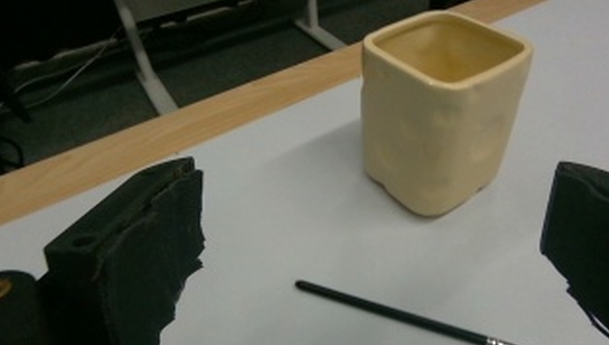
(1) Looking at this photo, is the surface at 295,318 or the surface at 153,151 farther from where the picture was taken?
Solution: The surface at 153,151
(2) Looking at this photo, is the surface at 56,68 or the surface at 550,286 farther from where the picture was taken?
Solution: The surface at 56,68
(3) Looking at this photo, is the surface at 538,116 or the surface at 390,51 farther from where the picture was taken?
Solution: The surface at 538,116
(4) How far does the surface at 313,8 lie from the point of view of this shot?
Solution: 71.7 inches
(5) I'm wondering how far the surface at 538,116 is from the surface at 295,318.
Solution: 11.2 inches
